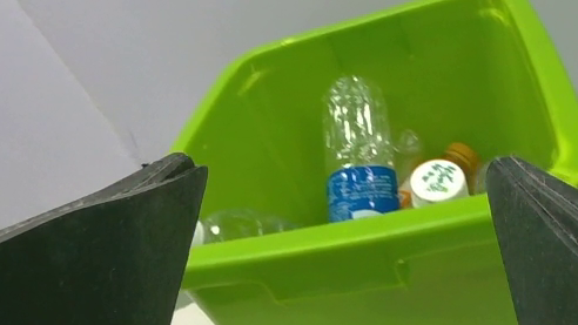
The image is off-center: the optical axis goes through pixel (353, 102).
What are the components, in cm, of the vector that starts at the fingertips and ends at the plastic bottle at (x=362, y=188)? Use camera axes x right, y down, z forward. (1.1, 5.6, 29.2)
